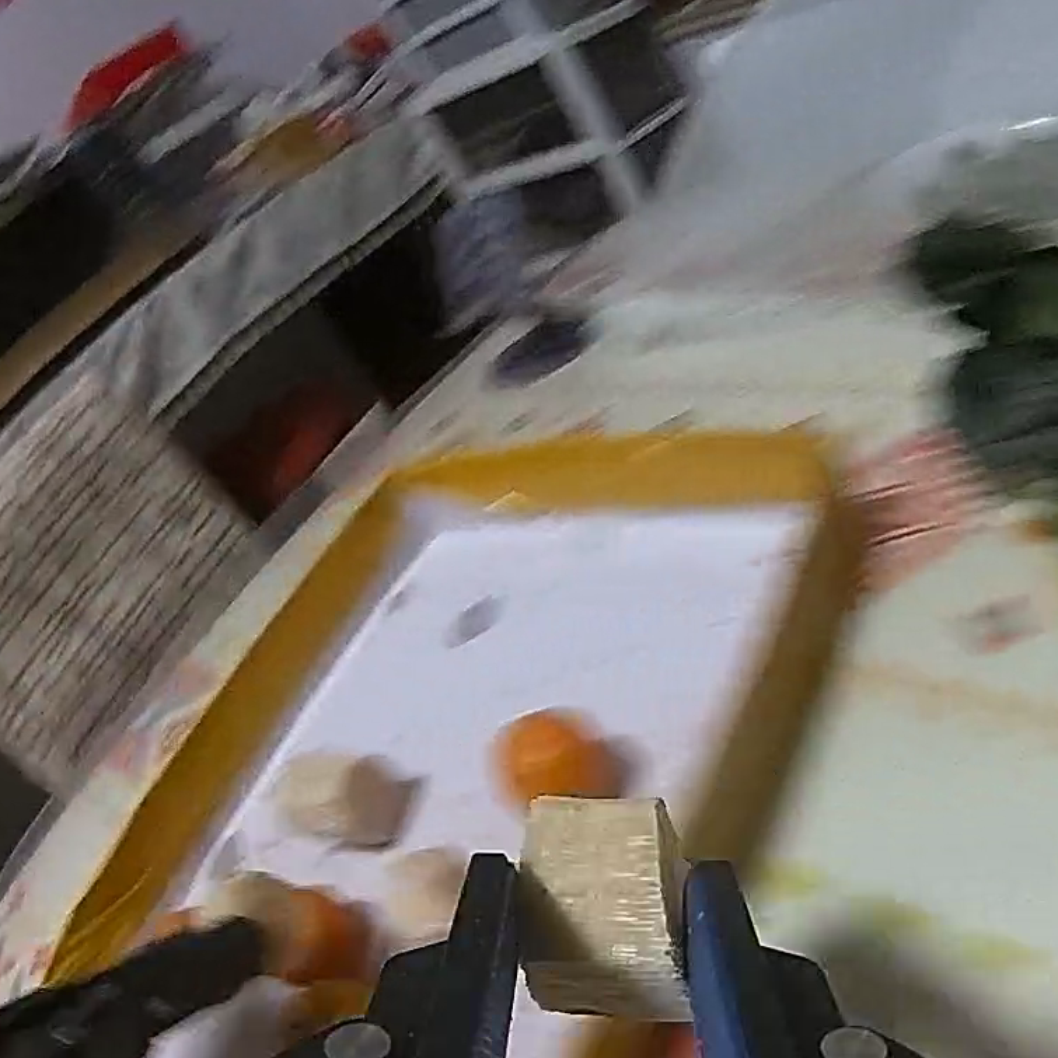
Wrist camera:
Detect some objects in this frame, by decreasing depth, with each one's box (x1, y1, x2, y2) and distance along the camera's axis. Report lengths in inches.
1. red bag: [66, 22, 191, 133]; 45.9 in
2. orange fruit: [493, 710, 619, 807]; 9.8 in

